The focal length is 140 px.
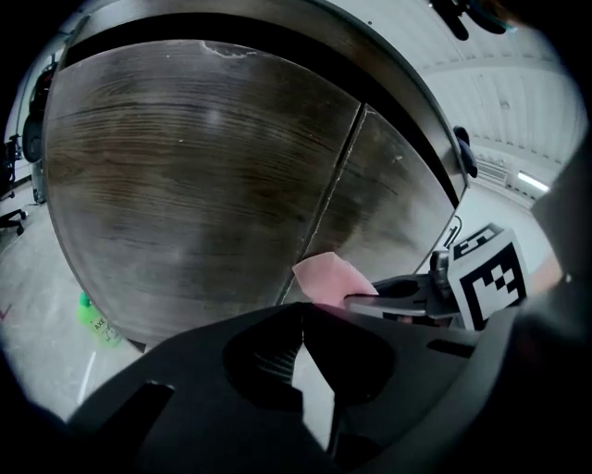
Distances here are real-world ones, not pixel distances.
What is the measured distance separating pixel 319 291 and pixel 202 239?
0.160m

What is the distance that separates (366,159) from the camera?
130 mm

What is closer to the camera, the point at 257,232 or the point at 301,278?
the point at 257,232

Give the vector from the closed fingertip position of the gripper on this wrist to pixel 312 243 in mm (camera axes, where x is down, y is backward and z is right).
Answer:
(-45, -58, 9)

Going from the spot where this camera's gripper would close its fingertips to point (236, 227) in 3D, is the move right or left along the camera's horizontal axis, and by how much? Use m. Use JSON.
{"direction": "left", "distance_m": 0.068}

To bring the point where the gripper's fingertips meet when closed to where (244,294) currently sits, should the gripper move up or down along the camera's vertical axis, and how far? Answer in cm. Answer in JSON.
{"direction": "down", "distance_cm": 2.8}

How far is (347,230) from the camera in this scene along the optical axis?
173 millimetres

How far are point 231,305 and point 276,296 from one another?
69 mm

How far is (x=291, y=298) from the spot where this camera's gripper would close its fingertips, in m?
0.117

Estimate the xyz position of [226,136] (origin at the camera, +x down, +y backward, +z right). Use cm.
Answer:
(-7.8, -8.8, -5.6)

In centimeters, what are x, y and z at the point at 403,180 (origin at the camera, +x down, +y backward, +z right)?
(-7.6, -15.7, 14.3)

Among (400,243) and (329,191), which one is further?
(400,243)

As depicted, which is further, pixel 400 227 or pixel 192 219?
pixel 400 227

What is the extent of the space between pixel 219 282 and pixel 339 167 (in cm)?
19.1

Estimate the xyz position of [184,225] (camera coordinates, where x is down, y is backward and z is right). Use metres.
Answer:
(-0.011, -0.111, -0.108)

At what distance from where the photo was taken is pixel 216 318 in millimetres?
196

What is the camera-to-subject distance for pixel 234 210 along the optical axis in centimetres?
12.1

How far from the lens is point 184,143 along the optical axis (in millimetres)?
79

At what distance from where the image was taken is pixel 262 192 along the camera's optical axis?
12.0 centimetres

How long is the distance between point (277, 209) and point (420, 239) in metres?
0.305

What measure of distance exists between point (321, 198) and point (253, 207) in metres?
0.068

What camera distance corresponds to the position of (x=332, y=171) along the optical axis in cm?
12.8

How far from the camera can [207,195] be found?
10.6cm

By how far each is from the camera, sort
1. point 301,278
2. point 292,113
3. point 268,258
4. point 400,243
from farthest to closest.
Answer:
point 400,243, point 301,278, point 268,258, point 292,113

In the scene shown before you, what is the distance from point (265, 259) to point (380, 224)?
0.542ft

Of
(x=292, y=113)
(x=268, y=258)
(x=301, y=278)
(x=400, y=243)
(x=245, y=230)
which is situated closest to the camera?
(x=292, y=113)

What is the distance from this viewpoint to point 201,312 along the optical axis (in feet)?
0.583
